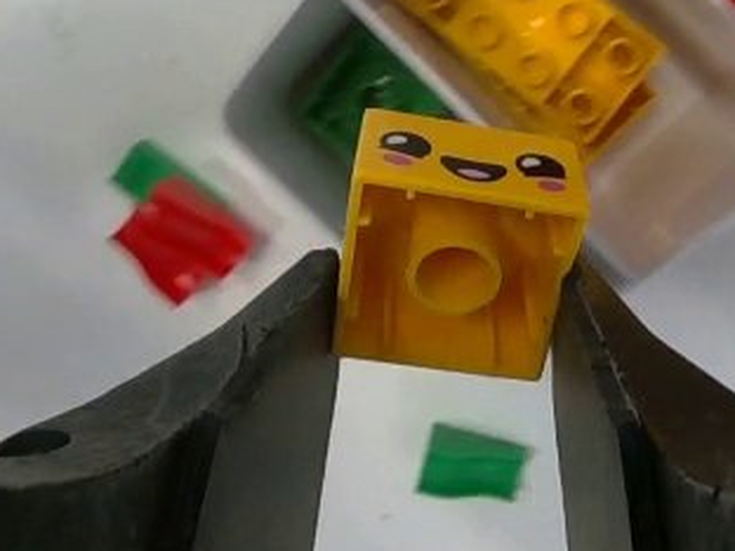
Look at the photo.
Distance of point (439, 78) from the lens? 19.0 centimetres
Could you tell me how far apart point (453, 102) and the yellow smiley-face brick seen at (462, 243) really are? 6.9 centimetres
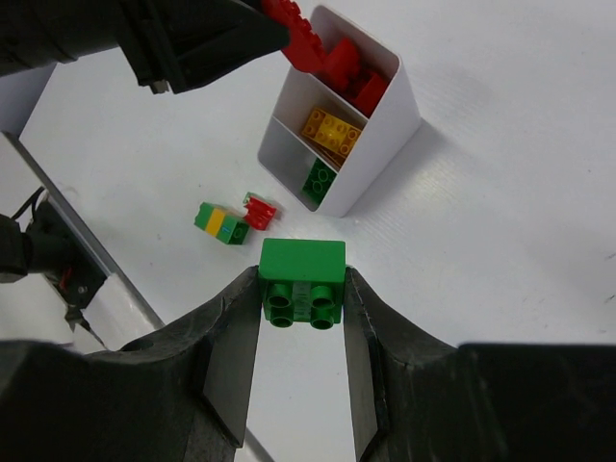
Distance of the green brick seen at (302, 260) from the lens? 13.9 centimetres
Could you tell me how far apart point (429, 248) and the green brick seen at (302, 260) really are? 27.5 centimetres
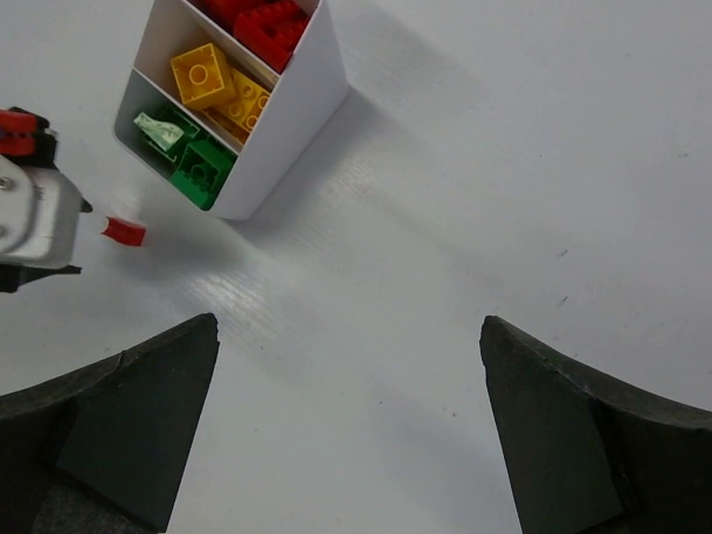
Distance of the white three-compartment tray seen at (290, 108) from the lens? 29.3 centimetres
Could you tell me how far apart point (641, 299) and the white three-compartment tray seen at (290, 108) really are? 29.2 centimetres
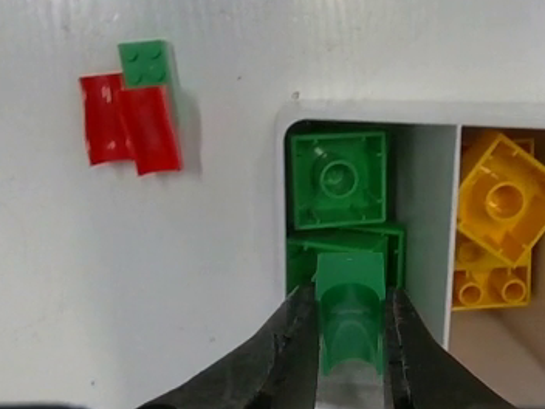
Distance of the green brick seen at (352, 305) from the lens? 14.1 centimetres
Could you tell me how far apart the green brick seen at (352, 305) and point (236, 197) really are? 12.2 centimetres
